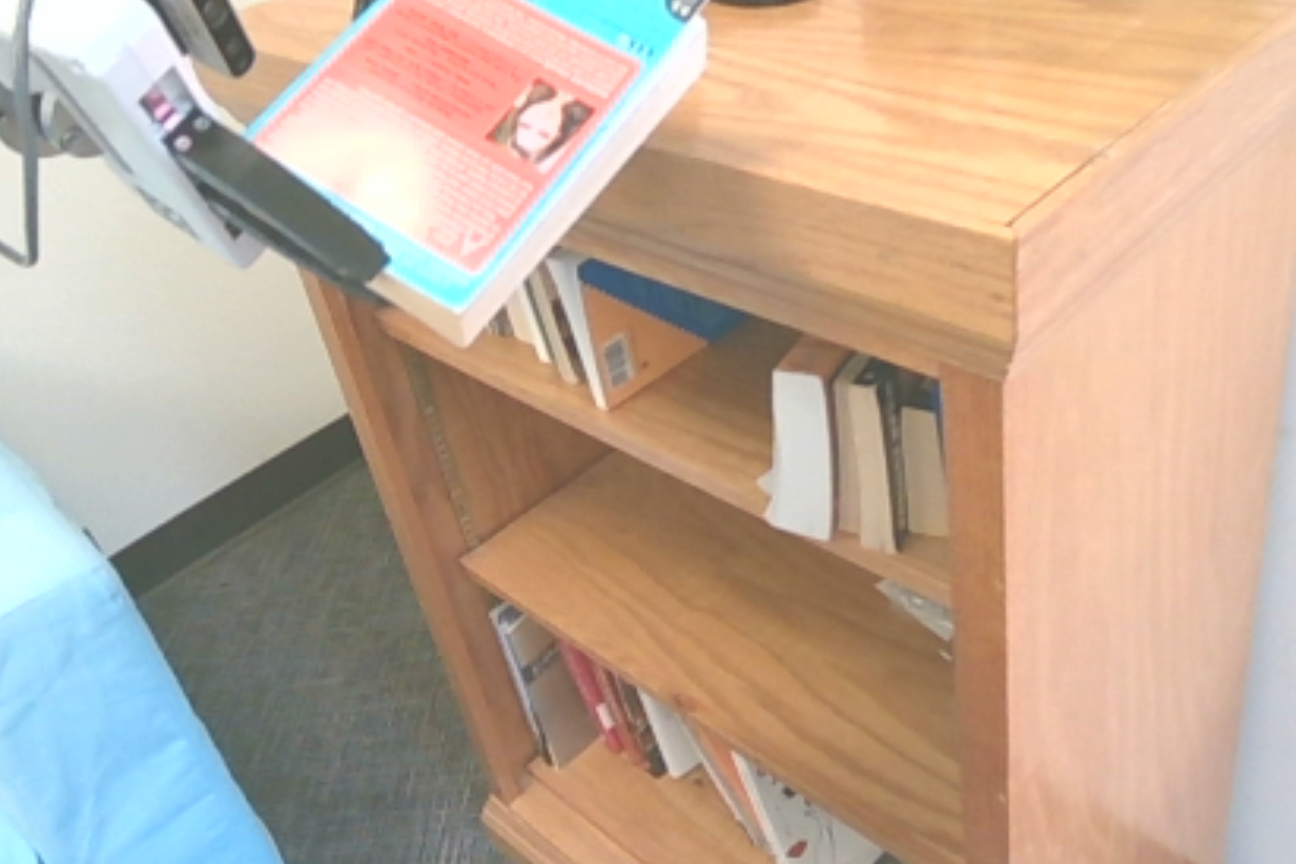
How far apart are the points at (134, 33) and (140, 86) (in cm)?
2.6
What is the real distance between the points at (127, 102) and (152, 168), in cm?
5.8
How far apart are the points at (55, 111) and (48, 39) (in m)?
0.096
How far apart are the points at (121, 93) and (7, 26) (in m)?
0.043
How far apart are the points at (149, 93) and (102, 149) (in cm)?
9.1
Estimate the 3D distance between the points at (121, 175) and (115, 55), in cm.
15.6
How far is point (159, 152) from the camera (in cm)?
52.4
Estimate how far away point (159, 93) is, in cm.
51.3
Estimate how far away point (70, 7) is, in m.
0.461
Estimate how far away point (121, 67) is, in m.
0.473
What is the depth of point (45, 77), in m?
0.520
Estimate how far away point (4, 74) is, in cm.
51.2
